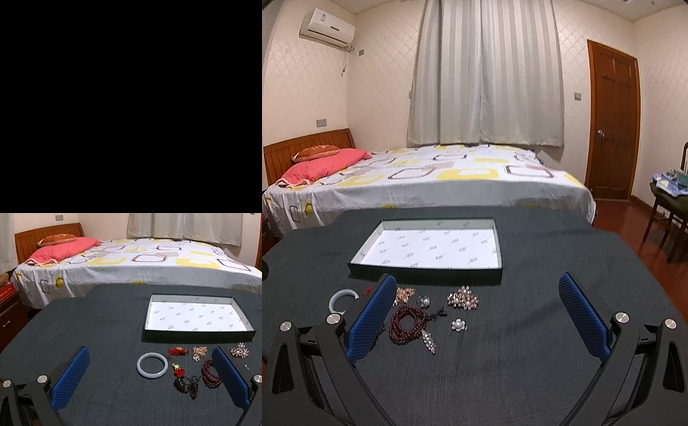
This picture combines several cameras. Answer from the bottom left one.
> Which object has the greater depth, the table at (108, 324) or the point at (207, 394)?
table at (108, 324)
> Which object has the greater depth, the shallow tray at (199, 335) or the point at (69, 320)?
point at (69, 320)
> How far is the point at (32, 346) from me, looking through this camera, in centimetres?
38.9
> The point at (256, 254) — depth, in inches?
59.3
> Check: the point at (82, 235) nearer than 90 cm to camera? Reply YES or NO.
NO
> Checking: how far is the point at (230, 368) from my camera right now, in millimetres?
73
